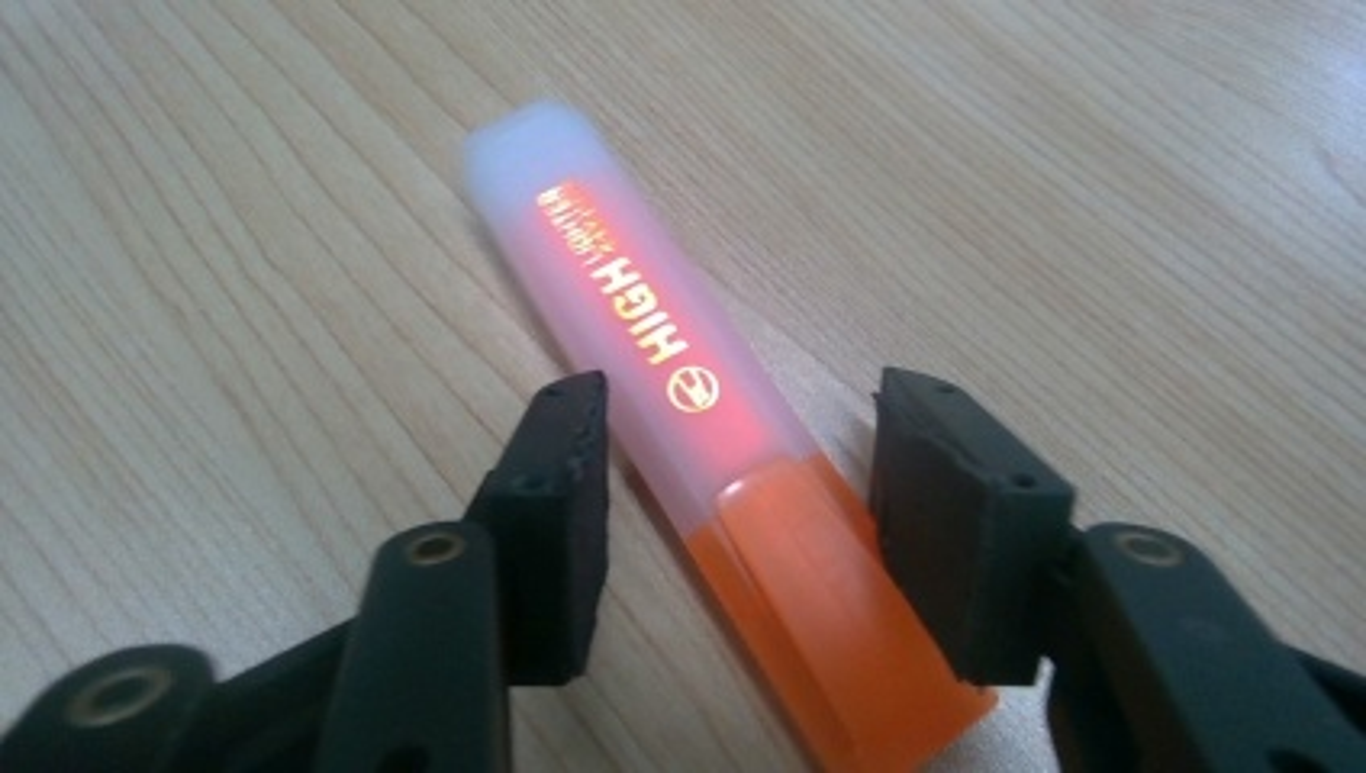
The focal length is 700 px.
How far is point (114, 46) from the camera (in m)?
0.16
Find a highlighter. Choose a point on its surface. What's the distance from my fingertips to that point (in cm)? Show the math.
Where the fingertips would meet: at (737, 426), depth ≈ 11.2 cm
Highlighter: at (771, 520), depth ≈ 9.1 cm
Ahead = object depth - fingertip depth = 9.1 - 11.2 = -2.1 cm
Right of the fingertips ≈ 0.3 cm
Down from the fingertips ≈ 1.1 cm
Straight-line distance = √(ahead² + right² + down²) = √((-2.1)² + 0.3² + 1.1²) = 2.4 cm
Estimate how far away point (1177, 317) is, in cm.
11.9
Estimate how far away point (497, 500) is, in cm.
6.7
